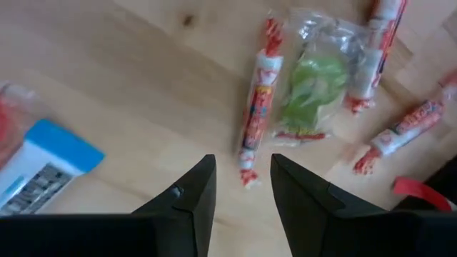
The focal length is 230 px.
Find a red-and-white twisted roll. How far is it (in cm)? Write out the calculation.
Pixel: (258, 114)
Edge pixels: (248, 99), (271, 105)
Apparent size = sqrt((271 - 248)^2 + (105 - 99)^2) = 24 px
Actual size ≈ 1.2 cm
Distance from the camera = focal length * actual size / apparent size = 230 * 1.2 / 24 = 11.5 cm
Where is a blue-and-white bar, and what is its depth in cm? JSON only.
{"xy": [43, 164], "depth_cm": 11.4}
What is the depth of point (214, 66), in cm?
11.0
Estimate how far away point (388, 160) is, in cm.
15.8
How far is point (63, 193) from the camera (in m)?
0.133
